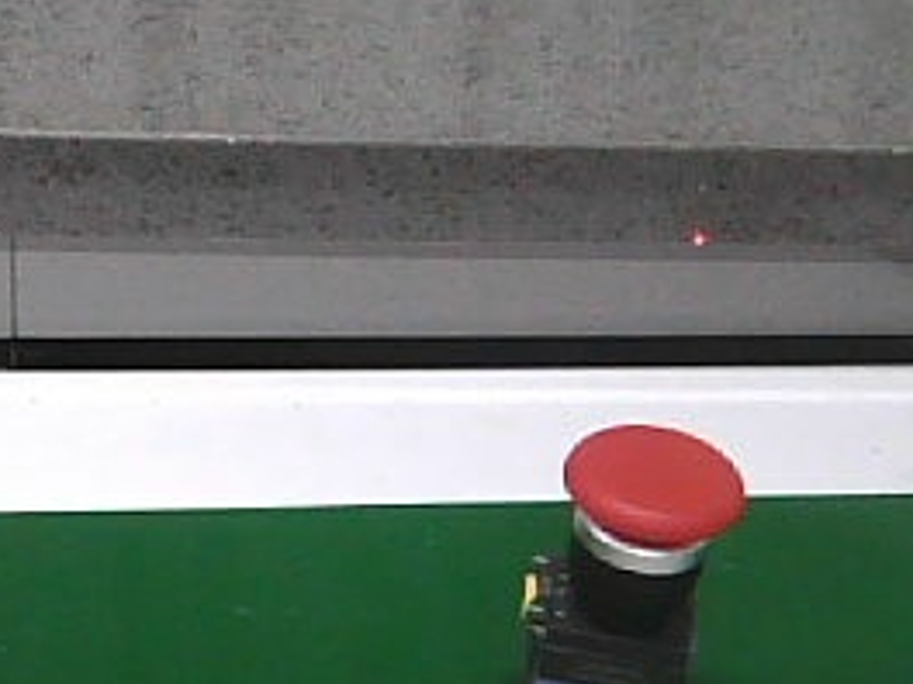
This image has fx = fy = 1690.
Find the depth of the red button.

36.7 centimetres

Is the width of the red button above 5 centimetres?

no

